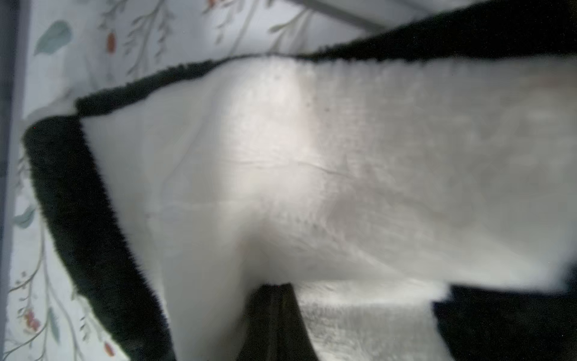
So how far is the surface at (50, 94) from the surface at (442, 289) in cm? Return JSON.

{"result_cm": 20.8}

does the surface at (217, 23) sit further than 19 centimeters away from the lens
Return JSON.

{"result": false}

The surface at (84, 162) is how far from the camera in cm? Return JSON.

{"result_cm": 11.0}

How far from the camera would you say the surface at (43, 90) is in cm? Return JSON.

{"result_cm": 11.2}

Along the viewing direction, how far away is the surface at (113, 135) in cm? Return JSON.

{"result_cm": 10.4}

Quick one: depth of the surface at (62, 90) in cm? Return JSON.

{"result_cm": 10.9}

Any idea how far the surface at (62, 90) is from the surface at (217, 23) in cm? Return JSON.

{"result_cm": 9.8}

